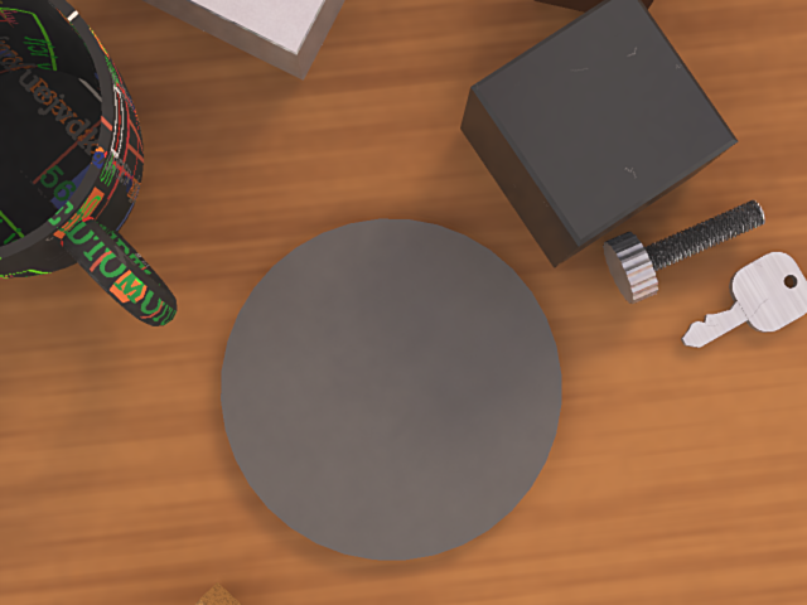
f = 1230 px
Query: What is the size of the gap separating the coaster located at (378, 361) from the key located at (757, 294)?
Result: 36 millimetres.
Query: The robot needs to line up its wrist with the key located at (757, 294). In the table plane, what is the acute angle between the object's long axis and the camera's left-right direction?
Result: 29°.
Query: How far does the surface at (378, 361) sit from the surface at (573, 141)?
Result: 85 millimetres.
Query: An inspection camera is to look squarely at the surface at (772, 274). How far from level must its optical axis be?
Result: 90°.
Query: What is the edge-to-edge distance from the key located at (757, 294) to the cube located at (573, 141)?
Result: 30 millimetres.
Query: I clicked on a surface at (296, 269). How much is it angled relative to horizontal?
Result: 0°.
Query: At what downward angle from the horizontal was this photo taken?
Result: 85°.
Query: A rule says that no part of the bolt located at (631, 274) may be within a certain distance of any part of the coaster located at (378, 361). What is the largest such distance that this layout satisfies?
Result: 23 millimetres.
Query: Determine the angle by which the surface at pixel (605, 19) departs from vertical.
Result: 90°.
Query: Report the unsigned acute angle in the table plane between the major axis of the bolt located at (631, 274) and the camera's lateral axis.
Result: 24°.
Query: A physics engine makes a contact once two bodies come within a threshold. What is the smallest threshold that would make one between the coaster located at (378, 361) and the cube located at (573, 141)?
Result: 10 millimetres.
